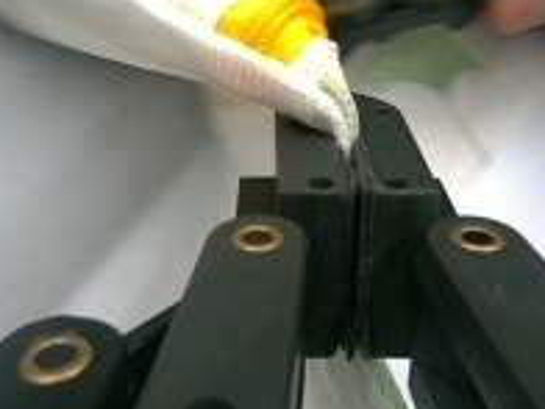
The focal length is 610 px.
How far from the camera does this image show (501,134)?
0.219 meters

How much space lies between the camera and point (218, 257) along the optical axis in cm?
7.5

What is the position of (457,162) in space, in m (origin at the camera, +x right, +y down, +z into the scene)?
(0.064, -0.015, 0.208)

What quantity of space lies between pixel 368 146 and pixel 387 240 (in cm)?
2.0

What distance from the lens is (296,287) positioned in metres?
0.069

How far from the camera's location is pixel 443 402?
0.253 feet

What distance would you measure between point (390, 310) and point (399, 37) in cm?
17.6

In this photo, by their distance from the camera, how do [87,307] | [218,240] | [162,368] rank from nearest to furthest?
[162,368] → [218,240] → [87,307]

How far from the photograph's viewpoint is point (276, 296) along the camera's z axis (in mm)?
68

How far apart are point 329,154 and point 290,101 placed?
0.042 feet

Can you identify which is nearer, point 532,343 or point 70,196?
point 532,343

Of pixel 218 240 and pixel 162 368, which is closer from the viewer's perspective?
pixel 162 368

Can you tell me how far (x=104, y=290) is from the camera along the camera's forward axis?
0.161 metres

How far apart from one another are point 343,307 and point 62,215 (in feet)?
0.346

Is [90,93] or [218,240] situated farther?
[90,93]

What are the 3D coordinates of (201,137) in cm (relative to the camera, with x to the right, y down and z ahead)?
(-2.3, -2.2, 19.4)

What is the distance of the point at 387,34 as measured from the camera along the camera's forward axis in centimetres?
17.5

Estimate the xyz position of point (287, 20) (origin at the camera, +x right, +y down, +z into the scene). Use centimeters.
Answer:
(0.3, -3.6, 11.7)

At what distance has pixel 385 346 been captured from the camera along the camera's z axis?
0.291ft

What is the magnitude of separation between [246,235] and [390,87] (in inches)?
6.25

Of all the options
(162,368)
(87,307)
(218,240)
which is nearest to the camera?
(162,368)

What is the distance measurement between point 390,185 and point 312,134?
0.069ft

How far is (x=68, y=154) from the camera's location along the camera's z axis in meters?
0.180
